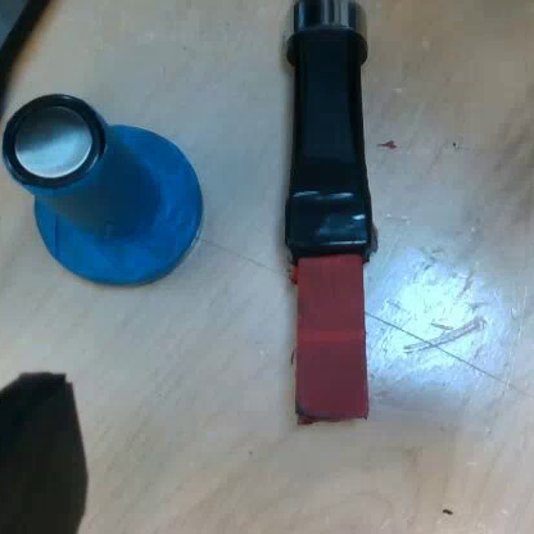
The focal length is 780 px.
[INFO] the blue tamper est. width: 5 cm
